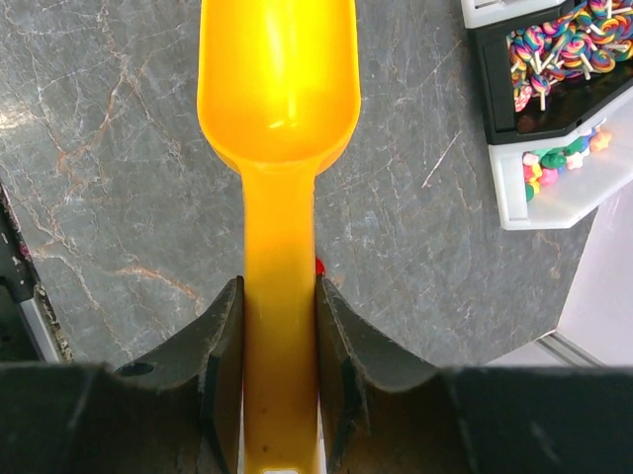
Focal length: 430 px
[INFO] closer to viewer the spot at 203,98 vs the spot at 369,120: the spot at 203,98
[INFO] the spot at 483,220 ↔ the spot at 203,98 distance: 45.1 centimetres
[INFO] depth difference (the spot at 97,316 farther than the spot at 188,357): 27.1 centimetres
